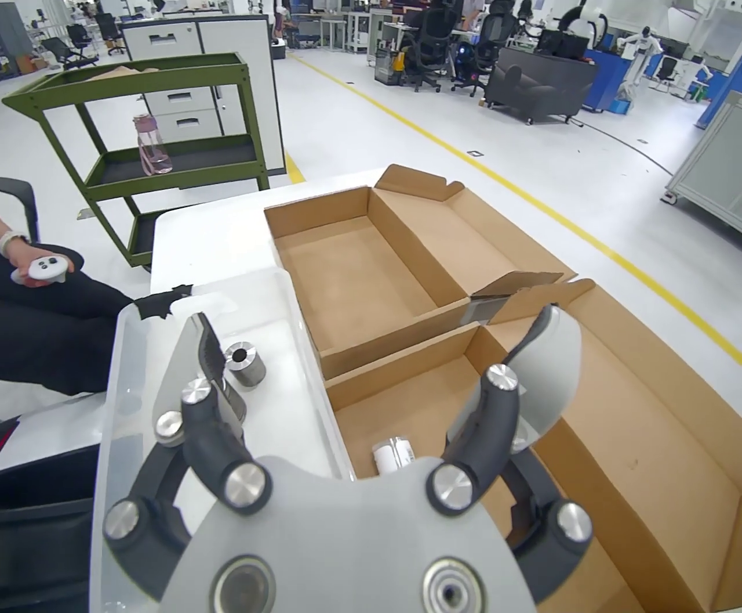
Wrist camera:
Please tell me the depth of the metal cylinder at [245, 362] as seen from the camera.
320 mm
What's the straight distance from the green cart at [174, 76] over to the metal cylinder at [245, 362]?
966 mm
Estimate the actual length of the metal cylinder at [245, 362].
60 mm
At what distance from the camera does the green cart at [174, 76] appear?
785 mm
